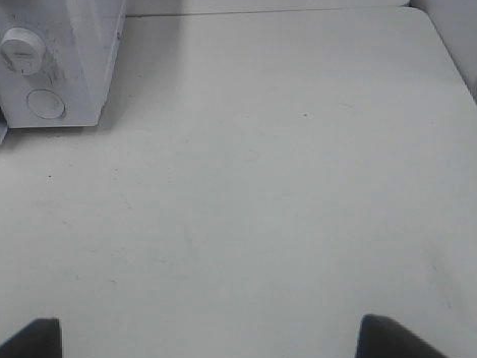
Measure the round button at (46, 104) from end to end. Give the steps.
Physical size ≈ 3.6 cm
Opposite edges: (27, 104), (64, 104)
Size in pixels = 64 - 27 = 37 px
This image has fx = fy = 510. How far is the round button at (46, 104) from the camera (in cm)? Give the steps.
Depth = focal length · physical size / size in pixels = 510 · 3.6 / 37 = 49.6 cm
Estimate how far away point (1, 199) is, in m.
0.488
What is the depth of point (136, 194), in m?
0.485
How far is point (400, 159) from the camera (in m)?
0.502
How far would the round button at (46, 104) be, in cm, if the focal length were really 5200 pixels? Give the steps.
Depth = focal length · physical size / size in pixels = 5200 · 3.6 / 37 = 505.9 cm
